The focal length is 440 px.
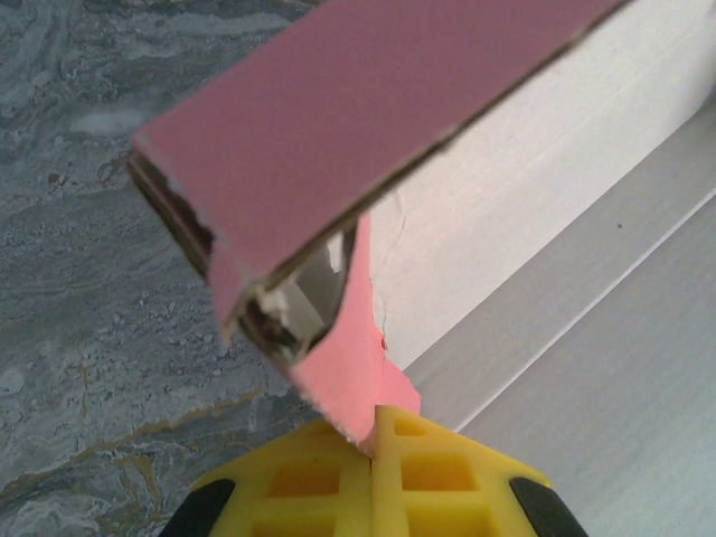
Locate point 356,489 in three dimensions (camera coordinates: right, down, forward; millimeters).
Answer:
(-1, 31, 61)

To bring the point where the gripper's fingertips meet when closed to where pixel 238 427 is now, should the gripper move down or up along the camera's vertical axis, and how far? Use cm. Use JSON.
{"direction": "down", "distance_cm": 2.1}

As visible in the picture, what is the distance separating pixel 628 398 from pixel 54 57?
0.943 ft

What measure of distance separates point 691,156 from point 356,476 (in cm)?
19.0

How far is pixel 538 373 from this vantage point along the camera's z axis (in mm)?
158

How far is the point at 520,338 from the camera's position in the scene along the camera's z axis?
0.529 feet

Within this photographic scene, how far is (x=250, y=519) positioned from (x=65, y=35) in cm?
25.1

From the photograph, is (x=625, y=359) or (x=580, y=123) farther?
(x=625, y=359)

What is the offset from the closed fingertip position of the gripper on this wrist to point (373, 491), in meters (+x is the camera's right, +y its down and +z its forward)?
(0.000, -0.005, -0.033)

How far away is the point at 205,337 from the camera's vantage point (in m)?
0.165

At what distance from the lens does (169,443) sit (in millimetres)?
155

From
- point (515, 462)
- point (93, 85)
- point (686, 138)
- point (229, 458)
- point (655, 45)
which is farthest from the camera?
point (93, 85)

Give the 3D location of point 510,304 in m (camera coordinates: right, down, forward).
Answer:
(0.055, 0.013, 0.165)

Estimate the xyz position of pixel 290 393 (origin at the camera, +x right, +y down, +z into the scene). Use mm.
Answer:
(-26, 45, 158)

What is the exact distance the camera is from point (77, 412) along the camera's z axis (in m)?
0.160

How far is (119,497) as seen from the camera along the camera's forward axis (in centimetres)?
15.1

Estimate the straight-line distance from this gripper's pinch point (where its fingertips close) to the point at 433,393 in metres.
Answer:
0.069

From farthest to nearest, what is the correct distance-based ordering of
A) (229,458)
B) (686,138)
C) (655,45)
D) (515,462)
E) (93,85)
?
(93,85), (686,138), (229,458), (655,45), (515,462)

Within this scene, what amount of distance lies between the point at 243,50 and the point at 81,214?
0.102 metres

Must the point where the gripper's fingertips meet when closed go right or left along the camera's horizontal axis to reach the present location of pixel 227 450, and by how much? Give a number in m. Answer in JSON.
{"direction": "left", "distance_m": 0.049}

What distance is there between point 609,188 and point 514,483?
15.1 cm

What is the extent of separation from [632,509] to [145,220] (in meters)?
0.206

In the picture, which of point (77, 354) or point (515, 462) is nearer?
point (515, 462)

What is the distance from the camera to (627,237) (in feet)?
0.553

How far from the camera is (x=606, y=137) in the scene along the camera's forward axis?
149mm

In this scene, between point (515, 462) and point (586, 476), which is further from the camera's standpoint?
point (586, 476)

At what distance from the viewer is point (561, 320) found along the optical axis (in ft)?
0.533
